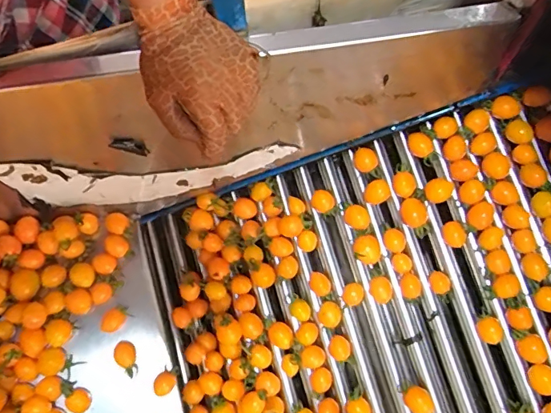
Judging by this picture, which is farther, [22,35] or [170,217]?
[170,217]

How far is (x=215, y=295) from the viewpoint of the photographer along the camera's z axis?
1.808 ft

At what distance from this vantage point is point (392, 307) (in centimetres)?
52.2

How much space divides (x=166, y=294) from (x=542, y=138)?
47.6 centimetres

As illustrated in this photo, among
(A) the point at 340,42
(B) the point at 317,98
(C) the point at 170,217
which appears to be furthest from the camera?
(C) the point at 170,217

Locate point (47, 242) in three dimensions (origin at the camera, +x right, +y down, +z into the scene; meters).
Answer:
(-0.259, 0.041, 0.524)

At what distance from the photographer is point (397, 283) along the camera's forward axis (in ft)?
1.708

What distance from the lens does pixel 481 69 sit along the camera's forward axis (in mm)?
486

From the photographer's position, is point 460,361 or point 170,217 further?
point 170,217

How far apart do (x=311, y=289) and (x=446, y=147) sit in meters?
0.224

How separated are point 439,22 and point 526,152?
0.185 metres

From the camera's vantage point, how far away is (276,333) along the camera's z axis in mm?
543

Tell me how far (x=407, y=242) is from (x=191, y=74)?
310 mm

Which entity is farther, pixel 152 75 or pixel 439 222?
pixel 439 222

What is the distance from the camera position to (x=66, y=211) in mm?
531

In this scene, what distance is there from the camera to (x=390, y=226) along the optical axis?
1.761ft

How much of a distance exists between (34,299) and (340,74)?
0.408m

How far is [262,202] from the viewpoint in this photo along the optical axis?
0.576m

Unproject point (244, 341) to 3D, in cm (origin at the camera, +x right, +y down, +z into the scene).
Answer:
(-3.6, 15.9, 54.3)

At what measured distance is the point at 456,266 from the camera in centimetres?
50.6

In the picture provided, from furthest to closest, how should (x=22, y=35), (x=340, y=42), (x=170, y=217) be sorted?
(x=170, y=217), (x=22, y=35), (x=340, y=42)

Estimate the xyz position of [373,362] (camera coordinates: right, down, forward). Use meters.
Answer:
(0.112, 0.178, 0.525)

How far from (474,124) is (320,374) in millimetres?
328
